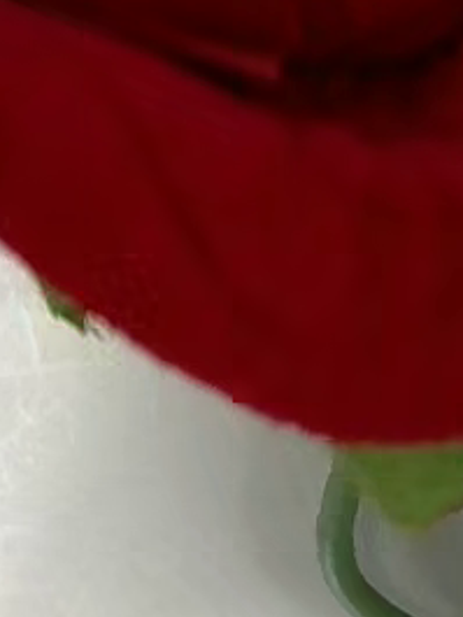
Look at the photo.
the surface at <117, 578> depth: 4 inches.
the surface at <147, 513> camera distance: 4 inches.
estimated depth of the surface at <101, 569>: 4 inches.
